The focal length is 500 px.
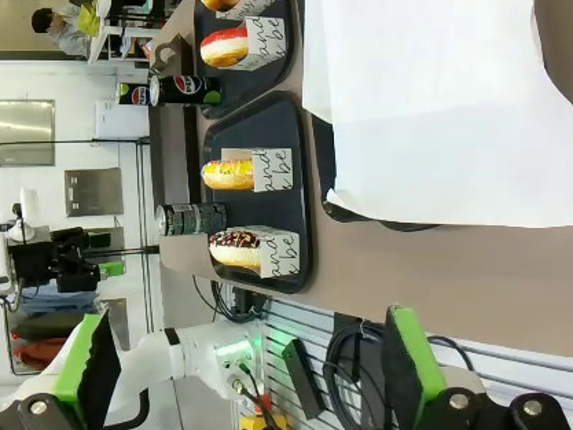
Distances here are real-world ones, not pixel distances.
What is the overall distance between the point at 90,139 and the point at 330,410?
3.443 meters

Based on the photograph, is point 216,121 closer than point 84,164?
Yes

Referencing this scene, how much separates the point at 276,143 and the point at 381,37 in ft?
0.885

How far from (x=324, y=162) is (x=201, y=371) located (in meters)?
0.719

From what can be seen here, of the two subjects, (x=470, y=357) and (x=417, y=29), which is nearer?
(x=417, y=29)

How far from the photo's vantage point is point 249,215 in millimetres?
756

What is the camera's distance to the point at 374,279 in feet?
1.662

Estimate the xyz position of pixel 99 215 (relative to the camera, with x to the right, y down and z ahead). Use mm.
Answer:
(-1498, 12, 3814)

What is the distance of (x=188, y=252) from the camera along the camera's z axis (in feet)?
3.335

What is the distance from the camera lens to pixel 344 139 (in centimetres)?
50.9

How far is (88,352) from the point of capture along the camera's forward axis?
0.119 metres

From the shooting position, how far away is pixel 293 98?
61.7cm

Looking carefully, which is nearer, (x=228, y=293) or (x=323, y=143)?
(x=323, y=143)

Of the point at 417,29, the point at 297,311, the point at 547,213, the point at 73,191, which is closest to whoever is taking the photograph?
the point at 547,213

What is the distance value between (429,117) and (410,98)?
23mm

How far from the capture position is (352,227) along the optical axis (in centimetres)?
53.5

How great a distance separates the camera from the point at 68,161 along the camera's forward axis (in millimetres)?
3664

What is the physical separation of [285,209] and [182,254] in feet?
1.570

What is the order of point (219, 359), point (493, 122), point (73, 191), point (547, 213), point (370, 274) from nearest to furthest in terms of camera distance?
1. point (547, 213)
2. point (493, 122)
3. point (370, 274)
4. point (219, 359)
5. point (73, 191)

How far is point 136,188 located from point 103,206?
31.3 cm

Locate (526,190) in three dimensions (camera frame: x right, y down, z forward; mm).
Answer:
(166, -15, 316)

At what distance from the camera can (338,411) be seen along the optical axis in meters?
0.826

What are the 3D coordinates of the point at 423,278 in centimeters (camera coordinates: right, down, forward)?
(12.6, 5.8, 44.2)
